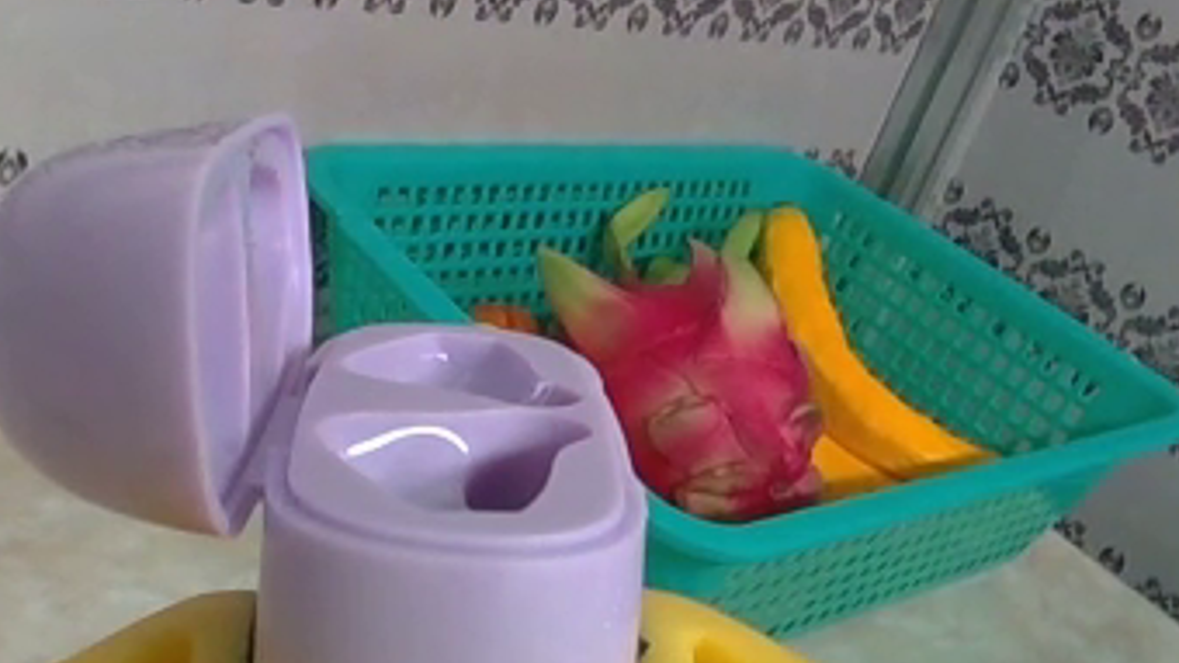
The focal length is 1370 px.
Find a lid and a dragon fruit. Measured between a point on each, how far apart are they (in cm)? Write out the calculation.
Lid: at (143, 293), depth ≈ 7.7 cm
Dragon fruit: at (698, 362), depth ≈ 53.6 cm
Offset in the image plane ≈ 13.9 cm
Depth offset = 53.6 - 7.7 = 45.9 cm
Total distance = √(offset in the image plane² + depth offset²) = √(13.9² + 45.9²) = 48.0 cm
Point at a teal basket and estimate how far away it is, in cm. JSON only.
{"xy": [435, 227], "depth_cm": 62.1}
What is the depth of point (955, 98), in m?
0.797
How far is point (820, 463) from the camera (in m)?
0.599
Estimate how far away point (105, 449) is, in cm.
8.0
